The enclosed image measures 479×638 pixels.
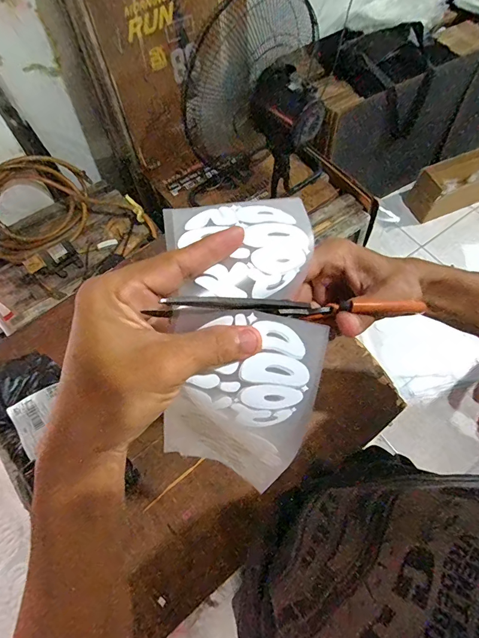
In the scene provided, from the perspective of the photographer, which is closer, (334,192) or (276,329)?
(276,329)

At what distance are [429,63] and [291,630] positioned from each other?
1857 millimetres

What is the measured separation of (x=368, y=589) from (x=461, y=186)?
2083 millimetres

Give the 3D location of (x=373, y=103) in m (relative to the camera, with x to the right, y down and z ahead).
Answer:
(0.534, -0.862, 1.474)

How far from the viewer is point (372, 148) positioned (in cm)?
161.0

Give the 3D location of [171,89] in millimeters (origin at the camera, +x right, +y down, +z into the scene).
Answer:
(-203, -686, 1104)

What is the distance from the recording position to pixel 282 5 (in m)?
0.919

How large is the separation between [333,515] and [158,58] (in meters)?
1.175

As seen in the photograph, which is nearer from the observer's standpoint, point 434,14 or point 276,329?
point 276,329

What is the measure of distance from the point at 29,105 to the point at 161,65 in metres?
0.413

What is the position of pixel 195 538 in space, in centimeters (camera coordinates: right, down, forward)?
(-6.9, 34.5, 58.0)

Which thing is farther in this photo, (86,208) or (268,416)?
(86,208)

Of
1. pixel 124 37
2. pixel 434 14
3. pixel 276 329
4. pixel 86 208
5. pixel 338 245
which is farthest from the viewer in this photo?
pixel 434 14

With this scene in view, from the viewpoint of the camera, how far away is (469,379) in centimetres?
149.5

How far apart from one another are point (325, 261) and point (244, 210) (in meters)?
0.070

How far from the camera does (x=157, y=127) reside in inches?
44.42

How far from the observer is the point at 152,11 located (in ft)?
3.096

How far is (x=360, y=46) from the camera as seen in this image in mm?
1517

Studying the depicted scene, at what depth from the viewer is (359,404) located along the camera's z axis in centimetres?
65.1

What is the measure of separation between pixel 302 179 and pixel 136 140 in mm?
532

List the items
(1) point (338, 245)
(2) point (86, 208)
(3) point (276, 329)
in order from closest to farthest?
1. (3) point (276, 329)
2. (1) point (338, 245)
3. (2) point (86, 208)

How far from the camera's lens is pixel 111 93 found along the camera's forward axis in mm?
1021

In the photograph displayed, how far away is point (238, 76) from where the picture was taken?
3.624 feet
